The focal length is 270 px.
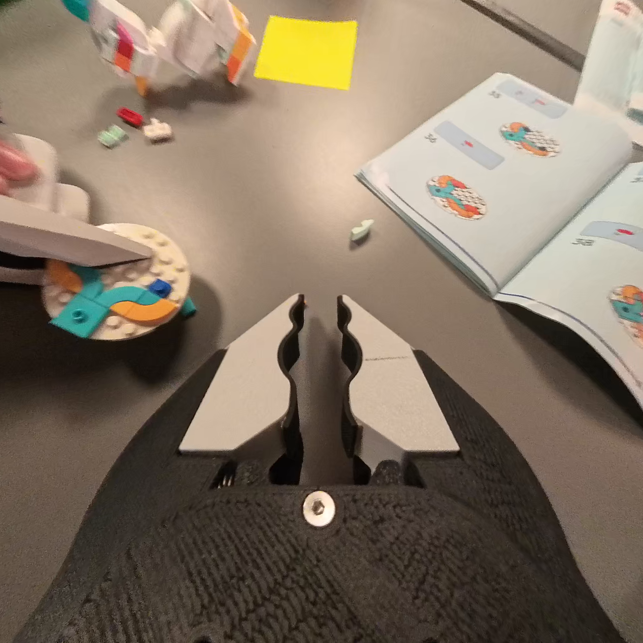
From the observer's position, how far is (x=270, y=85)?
0.716 feet

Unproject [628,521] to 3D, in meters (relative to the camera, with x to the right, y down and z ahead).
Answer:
(0.156, 0.102, 0.137)

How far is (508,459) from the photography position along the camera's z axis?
6.2 cm

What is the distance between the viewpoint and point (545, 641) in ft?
0.120

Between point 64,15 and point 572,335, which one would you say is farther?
point 64,15

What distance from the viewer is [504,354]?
161 mm

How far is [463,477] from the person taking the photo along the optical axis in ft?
0.193

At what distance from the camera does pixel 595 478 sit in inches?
5.63

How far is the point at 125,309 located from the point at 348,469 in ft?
0.447

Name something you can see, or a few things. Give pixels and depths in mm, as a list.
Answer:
- open instruction booklet (504, 195): 188 mm
- round white lego plate (118, 282): 134 mm
- yellow sticky note (306, 52): 231 mm
- grey table (243, 195): 187 mm
- white lego model (174, 48): 189 mm

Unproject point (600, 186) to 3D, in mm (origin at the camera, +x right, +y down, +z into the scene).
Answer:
(202, -98, 195)

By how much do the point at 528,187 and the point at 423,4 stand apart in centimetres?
22.4

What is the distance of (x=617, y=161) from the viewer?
0.197 metres

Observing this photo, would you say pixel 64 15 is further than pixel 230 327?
Yes

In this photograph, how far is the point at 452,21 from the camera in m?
0.252

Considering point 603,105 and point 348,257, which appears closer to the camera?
point 348,257

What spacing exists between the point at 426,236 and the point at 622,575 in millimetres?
202

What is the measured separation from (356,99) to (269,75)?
74mm
